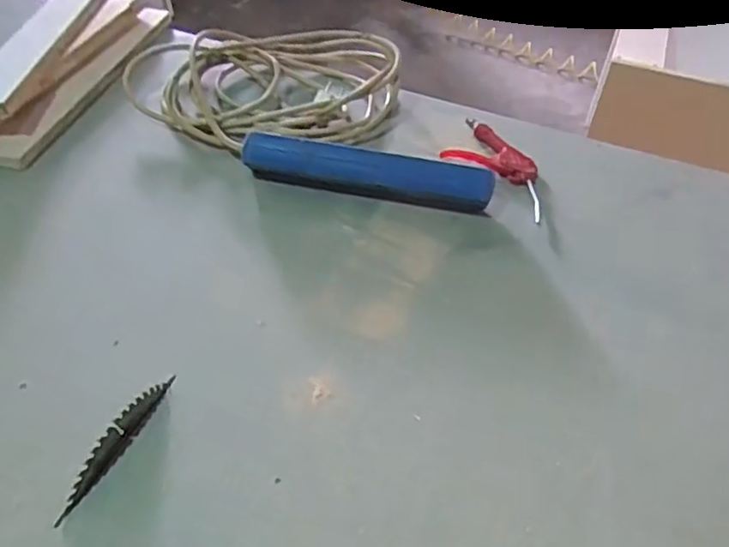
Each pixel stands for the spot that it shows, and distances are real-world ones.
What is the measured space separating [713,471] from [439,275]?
31.9 centimetres

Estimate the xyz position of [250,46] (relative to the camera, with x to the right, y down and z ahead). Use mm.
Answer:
(-182, -360, 1036)

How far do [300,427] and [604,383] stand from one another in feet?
0.943

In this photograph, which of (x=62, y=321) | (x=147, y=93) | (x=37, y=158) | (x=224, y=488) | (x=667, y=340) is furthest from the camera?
(x=147, y=93)

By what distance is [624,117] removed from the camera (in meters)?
1.336

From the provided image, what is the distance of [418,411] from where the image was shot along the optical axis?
0.587 m

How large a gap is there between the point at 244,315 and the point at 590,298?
1.228 ft

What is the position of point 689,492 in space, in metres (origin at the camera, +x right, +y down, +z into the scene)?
(0.271, 0.182, 0.543)

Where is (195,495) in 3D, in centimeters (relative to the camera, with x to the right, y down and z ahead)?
(-13.3, 17.5, 51.3)

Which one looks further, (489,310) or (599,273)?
(599,273)

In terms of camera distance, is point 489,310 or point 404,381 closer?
point 404,381

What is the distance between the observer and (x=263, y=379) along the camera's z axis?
601 mm

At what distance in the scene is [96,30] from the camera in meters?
1.050

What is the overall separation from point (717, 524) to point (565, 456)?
12.5 cm

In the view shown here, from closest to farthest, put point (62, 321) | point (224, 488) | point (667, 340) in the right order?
point (224, 488), point (62, 321), point (667, 340)

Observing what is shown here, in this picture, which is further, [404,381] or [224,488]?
[404,381]

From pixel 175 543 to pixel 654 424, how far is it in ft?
1.378

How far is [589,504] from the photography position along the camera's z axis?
52.6 centimetres

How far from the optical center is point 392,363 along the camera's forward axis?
629mm

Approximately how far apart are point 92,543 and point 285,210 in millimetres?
429

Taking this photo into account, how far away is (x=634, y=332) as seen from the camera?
0.681 meters

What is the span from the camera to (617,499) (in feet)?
1.745

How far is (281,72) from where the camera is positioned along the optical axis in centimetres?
101.7
